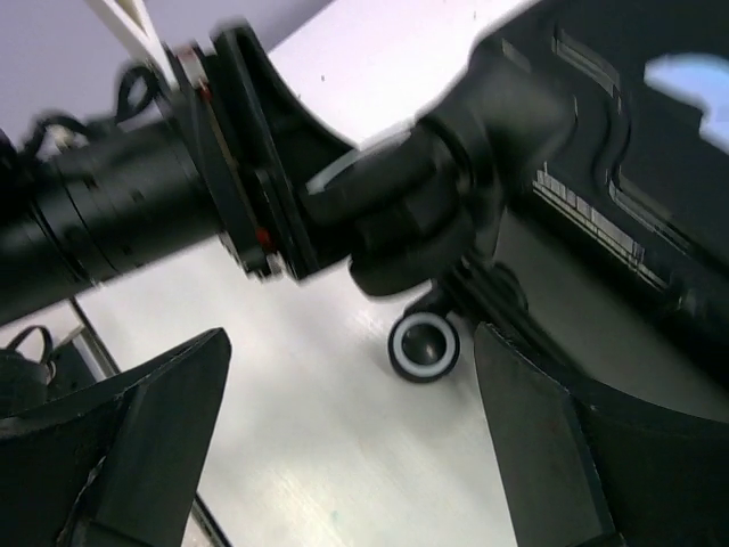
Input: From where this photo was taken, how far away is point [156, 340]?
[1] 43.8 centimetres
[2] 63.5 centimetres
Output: 1
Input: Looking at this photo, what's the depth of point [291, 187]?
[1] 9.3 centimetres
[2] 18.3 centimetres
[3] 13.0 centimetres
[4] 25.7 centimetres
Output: 2
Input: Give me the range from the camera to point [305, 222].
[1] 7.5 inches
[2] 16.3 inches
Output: 1
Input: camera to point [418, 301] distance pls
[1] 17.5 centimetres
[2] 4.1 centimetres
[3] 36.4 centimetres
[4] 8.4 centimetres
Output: 3
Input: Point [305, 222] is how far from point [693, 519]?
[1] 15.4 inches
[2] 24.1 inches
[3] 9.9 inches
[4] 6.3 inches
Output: 4
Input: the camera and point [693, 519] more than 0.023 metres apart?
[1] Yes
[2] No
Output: 1
